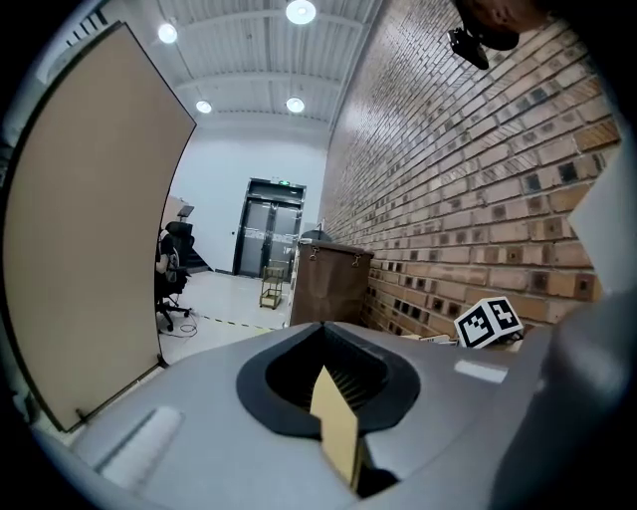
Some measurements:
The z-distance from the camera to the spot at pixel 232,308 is 206.5cm.
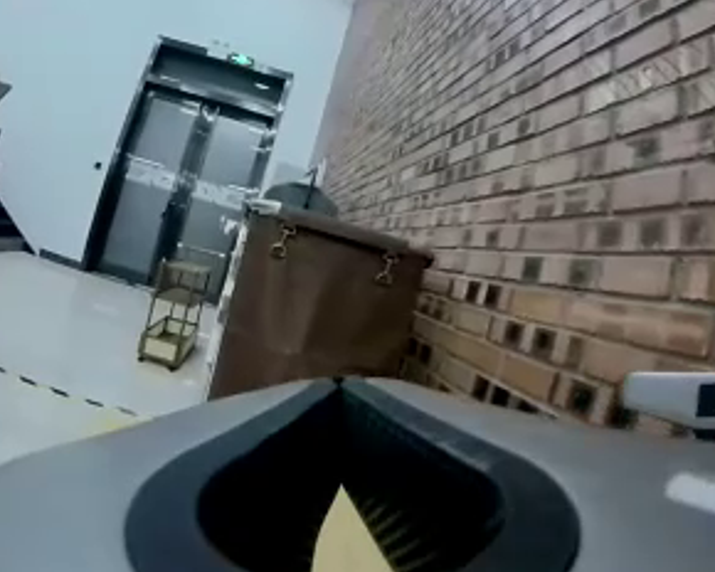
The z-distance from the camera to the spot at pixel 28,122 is 336.5cm.
